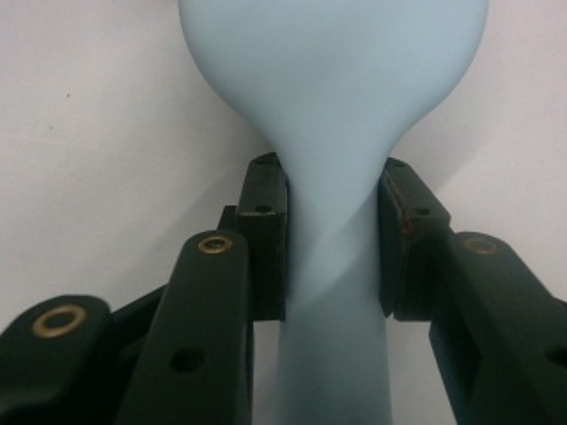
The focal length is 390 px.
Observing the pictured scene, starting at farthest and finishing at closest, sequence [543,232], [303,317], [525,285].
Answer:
[543,232], [303,317], [525,285]

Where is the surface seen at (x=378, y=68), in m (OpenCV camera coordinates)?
(0.019, -0.029, 0.077)

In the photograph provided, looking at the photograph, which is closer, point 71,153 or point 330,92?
point 330,92

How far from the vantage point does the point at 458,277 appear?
67 millimetres

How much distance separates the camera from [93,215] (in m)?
0.123

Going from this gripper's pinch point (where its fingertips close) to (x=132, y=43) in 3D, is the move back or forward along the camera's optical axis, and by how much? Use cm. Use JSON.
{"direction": "forward", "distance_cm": 2.5}

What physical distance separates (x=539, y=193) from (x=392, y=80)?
0.080m

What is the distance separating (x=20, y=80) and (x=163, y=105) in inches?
1.86

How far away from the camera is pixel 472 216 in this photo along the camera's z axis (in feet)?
0.399

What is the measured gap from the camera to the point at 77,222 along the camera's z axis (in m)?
0.123

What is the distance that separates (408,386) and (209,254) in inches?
3.13

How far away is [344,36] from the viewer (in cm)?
7.5

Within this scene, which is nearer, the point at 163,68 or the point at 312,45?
the point at 312,45

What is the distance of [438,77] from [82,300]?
79mm

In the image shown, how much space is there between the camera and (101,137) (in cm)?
12.7

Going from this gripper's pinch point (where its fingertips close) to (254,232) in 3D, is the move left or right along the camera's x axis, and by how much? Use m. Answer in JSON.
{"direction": "left", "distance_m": 0.017}

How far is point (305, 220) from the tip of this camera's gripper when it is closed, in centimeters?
2.0

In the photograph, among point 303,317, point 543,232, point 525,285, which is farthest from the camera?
point 543,232

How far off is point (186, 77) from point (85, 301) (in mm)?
89

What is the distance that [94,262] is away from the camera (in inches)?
4.75

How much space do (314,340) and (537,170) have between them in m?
0.097

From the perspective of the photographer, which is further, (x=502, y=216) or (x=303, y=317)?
(x=502, y=216)

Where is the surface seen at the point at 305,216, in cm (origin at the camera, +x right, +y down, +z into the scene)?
(0.5, 0.1, 8.9)

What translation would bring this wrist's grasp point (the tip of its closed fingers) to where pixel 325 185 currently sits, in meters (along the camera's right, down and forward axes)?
(-0.002, -0.002, -0.022)

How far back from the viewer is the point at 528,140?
12.5cm

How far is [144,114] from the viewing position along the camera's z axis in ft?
0.420

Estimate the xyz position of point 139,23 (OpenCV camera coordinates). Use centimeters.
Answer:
(-4.9, -6.4, 13.3)
